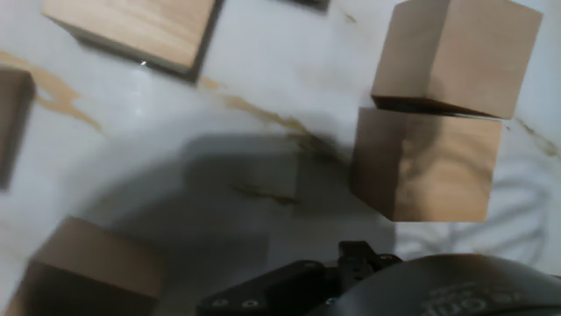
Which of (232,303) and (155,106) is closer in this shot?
(232,303)

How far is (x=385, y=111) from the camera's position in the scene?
8.93 inches

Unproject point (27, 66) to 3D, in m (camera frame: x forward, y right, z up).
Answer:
(0.204, -0.133, 0.048)

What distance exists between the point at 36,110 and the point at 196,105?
0.08 metres

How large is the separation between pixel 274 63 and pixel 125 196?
0.12 metres

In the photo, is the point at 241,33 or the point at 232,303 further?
the point at 241,33

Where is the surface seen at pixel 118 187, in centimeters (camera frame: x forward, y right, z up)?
(22.7, -9.6, -1.6)

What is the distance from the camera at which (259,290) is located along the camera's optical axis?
0.12 m

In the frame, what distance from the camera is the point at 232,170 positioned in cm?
24.4

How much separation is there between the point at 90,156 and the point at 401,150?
169 mm

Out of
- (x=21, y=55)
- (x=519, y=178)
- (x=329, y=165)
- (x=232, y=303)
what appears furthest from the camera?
(x=519, y=178)

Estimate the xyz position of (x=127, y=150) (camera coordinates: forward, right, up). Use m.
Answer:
(0.225, -0.090, 0.005)

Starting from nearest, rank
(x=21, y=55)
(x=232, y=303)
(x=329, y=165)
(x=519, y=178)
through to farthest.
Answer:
1. (x=232, y=303)
2. (x=21, y=55)
3. (x=329, y=165)
4. (x=519, y=178)

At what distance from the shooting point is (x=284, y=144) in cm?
25.0

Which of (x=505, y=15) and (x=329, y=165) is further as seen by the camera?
(x=329, y=165)

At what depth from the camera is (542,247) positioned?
326 mm

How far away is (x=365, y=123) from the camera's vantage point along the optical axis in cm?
25.0

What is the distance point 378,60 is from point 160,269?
0.18m

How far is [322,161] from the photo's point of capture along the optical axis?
0.26 metres

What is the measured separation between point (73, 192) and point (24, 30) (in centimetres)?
8.7

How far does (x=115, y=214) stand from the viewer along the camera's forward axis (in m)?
0.23

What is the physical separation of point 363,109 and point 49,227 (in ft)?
0.65

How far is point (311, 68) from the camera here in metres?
0.25
